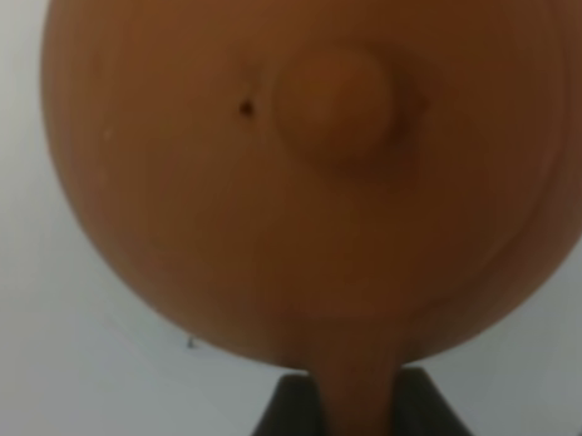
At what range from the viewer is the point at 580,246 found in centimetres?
25.2

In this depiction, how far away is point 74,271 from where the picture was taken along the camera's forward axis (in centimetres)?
23.3

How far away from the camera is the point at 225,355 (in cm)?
24.4

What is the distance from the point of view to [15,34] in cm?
21.7

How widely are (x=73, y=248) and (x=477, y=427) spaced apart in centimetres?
14.6

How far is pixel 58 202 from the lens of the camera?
0.747 feet

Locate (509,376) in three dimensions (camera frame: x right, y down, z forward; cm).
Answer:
(7.5, 5.4, 26.0)

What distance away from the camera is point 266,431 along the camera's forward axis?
9.7 centimetres

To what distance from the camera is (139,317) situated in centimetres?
23.8

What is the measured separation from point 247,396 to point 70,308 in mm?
62

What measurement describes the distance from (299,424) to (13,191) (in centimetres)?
15.5

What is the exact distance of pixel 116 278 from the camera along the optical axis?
0.768 ft

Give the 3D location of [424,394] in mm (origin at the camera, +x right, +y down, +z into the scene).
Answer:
(19, 25, 107)

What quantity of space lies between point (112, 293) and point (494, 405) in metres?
0.133

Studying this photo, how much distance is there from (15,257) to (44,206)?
1.8 cm

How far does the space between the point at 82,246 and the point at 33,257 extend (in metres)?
0.014

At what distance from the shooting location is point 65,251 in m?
0.231

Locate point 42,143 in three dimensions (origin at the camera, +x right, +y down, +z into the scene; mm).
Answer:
(-71, -21, 224)
